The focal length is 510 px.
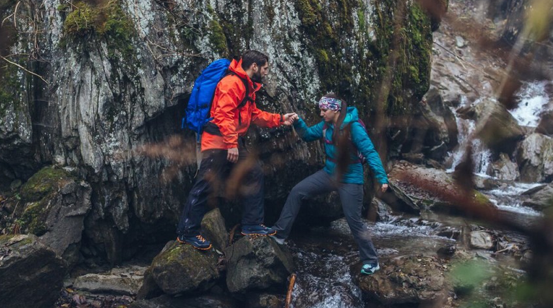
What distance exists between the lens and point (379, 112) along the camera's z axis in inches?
320

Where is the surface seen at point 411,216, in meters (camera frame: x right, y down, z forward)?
(2.82, 1.30, 10.71)

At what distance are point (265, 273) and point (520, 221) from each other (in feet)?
20.0

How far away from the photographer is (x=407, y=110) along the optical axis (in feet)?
35.0

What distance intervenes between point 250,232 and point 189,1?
3.79m

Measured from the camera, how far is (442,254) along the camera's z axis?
8449 mm

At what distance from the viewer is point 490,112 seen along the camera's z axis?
2074mm

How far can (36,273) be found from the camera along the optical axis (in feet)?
22.0

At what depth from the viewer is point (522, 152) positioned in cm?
1526

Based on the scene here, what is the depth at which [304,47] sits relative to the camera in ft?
28.5

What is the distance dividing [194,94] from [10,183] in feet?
12.2

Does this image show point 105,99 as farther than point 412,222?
No

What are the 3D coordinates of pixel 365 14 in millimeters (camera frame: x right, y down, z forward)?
(1634, -2564, 9398)

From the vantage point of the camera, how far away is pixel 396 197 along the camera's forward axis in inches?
431

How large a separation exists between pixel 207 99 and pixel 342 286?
3.46 metres

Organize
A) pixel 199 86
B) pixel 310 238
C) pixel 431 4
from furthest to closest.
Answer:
pixel 310 238, pixel 199 86, pixel 431 4

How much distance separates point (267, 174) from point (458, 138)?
6.59 metres

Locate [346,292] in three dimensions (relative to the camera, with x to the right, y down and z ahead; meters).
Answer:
(1.05, 2.08, 7.68)

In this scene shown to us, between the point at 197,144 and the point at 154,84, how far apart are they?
1.15m

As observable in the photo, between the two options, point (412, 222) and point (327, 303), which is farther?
point (412, 222)

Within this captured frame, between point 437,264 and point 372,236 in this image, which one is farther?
point 372,236

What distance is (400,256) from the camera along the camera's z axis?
842 centimetres

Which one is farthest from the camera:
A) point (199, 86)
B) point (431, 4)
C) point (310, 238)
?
point (310, 238)
